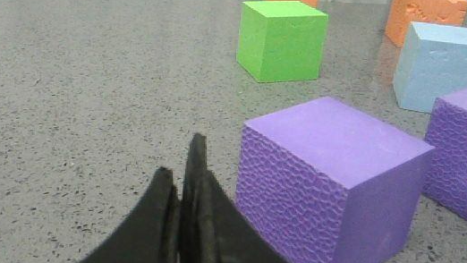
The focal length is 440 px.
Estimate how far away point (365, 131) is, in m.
0.203
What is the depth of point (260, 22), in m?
0.393
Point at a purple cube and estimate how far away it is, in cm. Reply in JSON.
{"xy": [332, 187], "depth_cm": 16.8}
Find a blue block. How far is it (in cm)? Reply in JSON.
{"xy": [438, 68], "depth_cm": 34.7}
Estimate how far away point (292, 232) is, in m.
0.192
